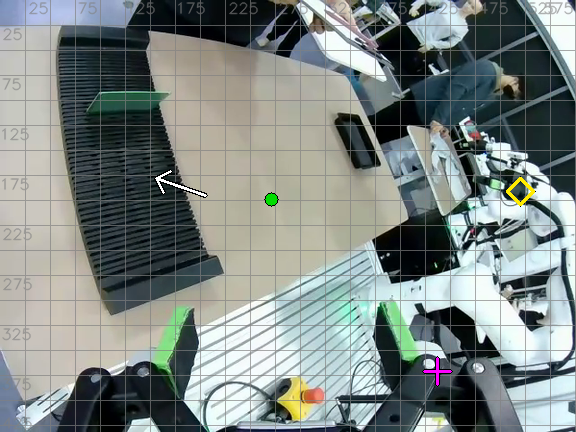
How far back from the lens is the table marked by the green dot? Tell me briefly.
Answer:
67.4cm or so.
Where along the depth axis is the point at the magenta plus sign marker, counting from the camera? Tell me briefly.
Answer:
Close to 9.0cm.
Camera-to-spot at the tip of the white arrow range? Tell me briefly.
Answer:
Somewhere near 47.6cm.
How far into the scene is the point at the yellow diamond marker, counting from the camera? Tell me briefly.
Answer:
I'd estimate 78.9cm.
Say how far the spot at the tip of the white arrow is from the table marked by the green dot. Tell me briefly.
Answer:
Around 26.1cm.
